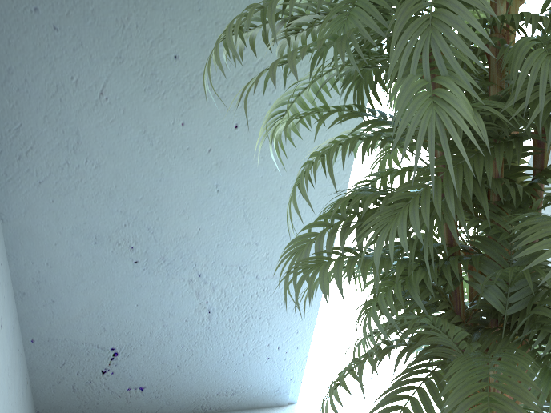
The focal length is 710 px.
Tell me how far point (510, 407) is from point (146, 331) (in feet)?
6.33

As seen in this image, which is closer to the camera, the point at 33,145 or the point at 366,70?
the point at 366,70

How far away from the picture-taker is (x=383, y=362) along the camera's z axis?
144 inches

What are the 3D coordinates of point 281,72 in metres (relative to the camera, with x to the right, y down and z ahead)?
(0.02, -0.39, 2.08)

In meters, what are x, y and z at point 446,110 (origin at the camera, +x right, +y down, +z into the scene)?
(0.23, -0.13, 0.96)

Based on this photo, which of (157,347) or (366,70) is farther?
(157,347)

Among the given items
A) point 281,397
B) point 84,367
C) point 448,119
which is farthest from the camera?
point 281,397

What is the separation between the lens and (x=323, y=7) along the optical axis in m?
1.37

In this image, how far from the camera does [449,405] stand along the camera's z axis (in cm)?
102

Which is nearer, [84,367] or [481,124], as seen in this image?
[481,124]

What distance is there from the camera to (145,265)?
8.17 ft

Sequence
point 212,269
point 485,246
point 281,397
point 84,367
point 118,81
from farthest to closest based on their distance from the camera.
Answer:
point 281,397 → point 84,367 → point 212,269 → point 118,81 → point 485,246

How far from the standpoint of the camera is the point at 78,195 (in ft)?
7.34

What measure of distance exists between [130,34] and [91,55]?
121 millimetres

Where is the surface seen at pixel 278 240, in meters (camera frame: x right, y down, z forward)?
(0.01, 0.12, 2.53)

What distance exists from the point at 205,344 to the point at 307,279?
66.5 inches

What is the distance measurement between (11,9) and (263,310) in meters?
1.45

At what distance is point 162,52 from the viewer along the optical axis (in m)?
1.97

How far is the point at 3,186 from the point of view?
2164 mm

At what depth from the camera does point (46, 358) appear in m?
2.72

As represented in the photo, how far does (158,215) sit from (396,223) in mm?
1345

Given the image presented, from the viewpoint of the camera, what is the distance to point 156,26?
1918 millimetres

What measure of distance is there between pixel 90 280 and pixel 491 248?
5.29 feet
